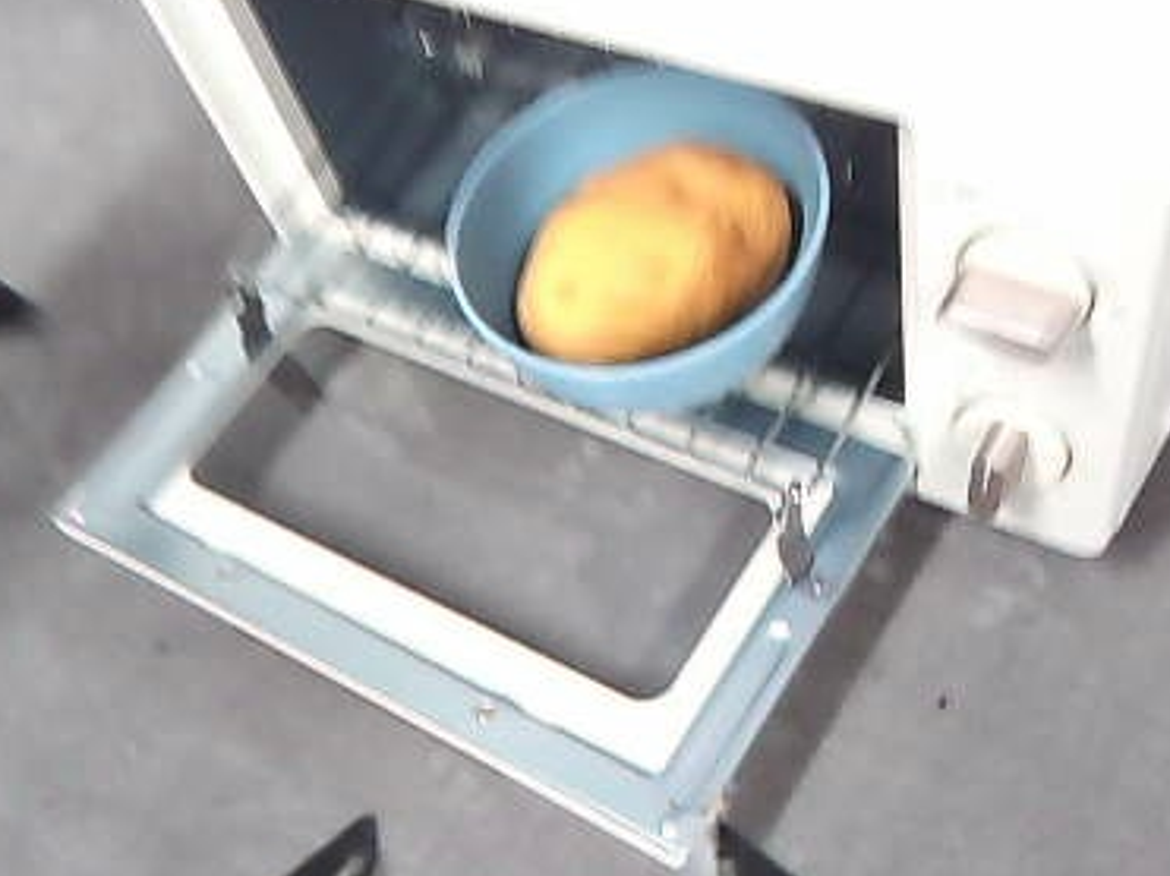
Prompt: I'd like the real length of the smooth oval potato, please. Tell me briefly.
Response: Roughly 93 mm.

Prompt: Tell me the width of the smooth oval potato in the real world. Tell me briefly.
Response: Around 63 mm, I'd say.

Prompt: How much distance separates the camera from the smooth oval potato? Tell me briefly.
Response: Roughly 435 mm.

